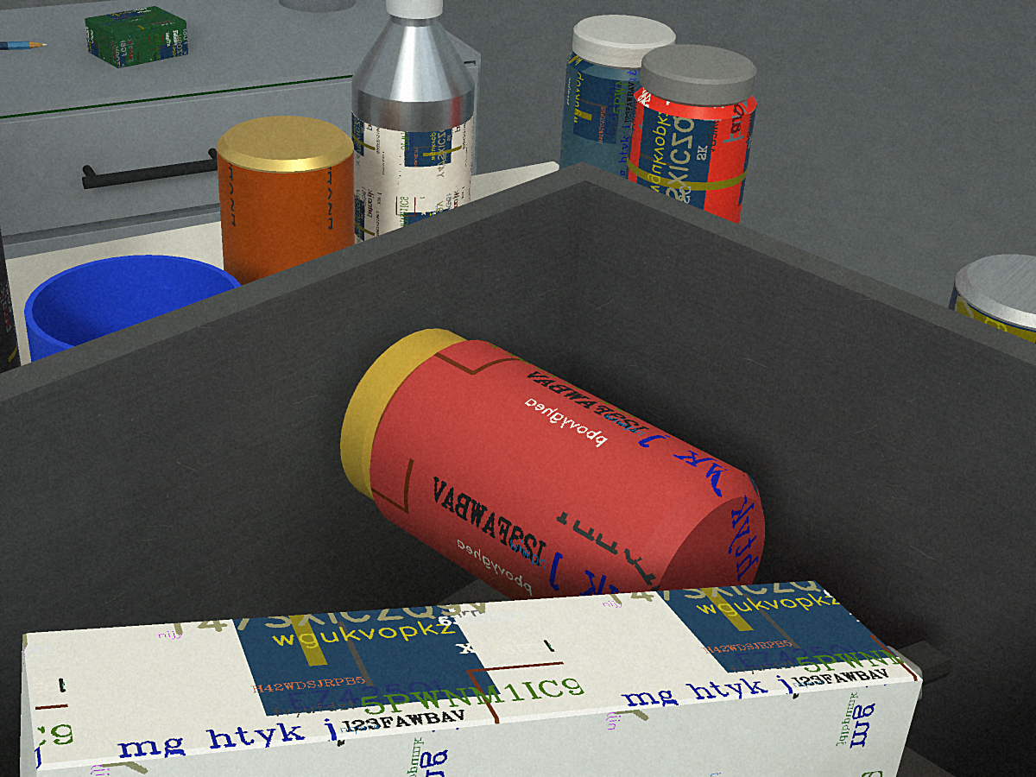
What depth does the camera see the jar at (x=541, y=477) at? Roughly is fine. Spell it out.
Forty-one centimetres.
i need the depth for the bottle at (x=410, y=123)
Roughly is fine. Spell it out.
Seventy-five centimetres.
I'm trying to tell which is farther from the camera, the surface at (x=348, y=207) or the surface at (x=627, y=528).
The surface at (x=348, y=207).
Quick one: depth of the surface at (x=491, y=287)? Roughly is fine. Spell it out.
Fifty-two centimetres.
